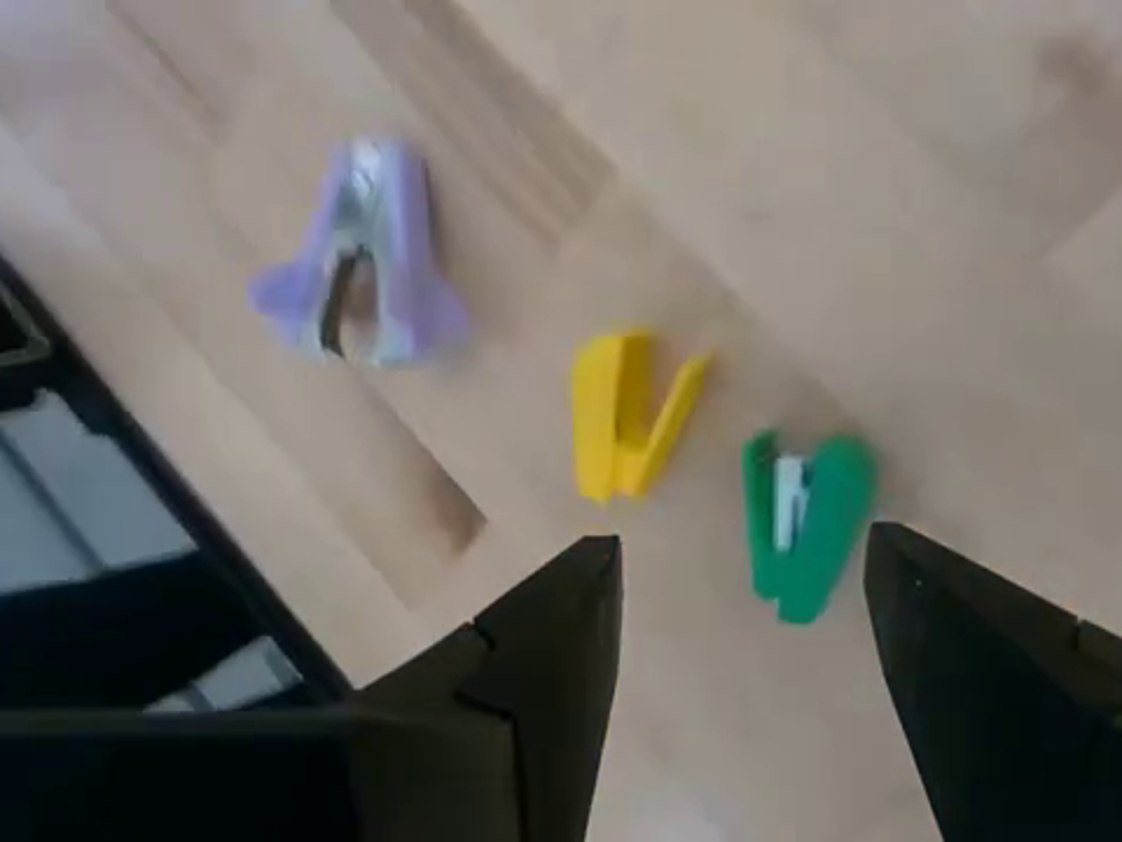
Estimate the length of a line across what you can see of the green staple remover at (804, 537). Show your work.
Real span ≈ 3.6 cm
Edges: (800, 623), (809, 455)
Span in the image = √((809 − 800)² + (623 − 455)²) = 168 px
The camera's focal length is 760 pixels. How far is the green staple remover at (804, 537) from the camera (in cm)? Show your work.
Distance = focal length × real span ÷ span in the image = 760 × 3.6 ÷ 168 = 16.3 cm
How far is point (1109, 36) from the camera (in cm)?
12.8
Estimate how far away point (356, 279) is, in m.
0.190
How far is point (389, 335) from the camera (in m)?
0.179
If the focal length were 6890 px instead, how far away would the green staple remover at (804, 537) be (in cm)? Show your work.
Distance = focal length × real span ÷ span in the image = 6890 × 3.6 ÷ 168 = 147.6 cm
